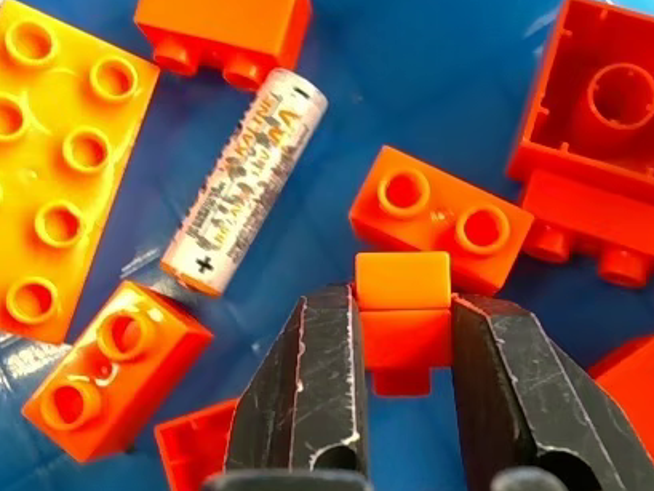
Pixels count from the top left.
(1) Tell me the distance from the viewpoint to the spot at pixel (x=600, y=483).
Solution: Around 0.061 m.
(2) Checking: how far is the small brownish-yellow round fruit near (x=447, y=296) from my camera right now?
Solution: I can't answer that: there isn't a small brownish-yellow round fruit in the photo.
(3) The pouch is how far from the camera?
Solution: I don't see any pouch in this image.
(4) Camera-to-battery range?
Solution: Around 0.127 m.
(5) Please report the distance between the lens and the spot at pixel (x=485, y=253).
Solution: Around 0.112 m.
